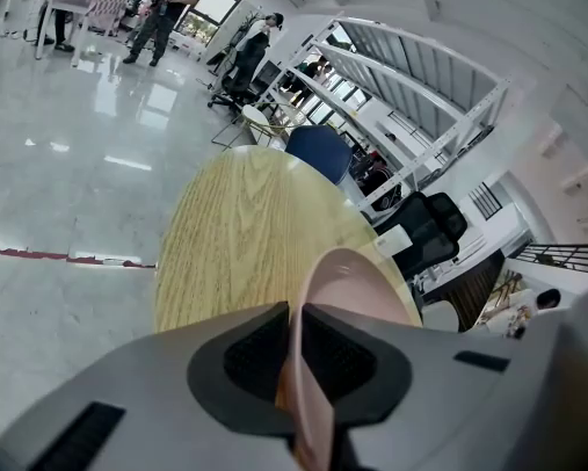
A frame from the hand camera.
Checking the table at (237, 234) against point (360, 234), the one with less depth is the table at (237, 234).
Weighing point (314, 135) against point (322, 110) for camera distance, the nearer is point (314, 135).
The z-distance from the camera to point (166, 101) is one hundred thirty-two centimetres.
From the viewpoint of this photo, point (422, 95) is seventy-five centimetres away.
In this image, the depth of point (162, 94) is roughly one hundred thirty-three centimetres.
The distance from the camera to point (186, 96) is one hundred sixty-one centimetres.
